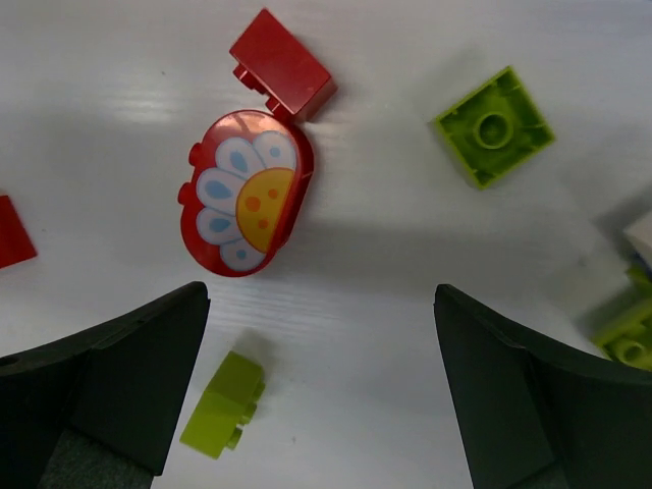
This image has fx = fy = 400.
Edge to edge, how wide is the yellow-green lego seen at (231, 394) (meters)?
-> 0.024 meters.
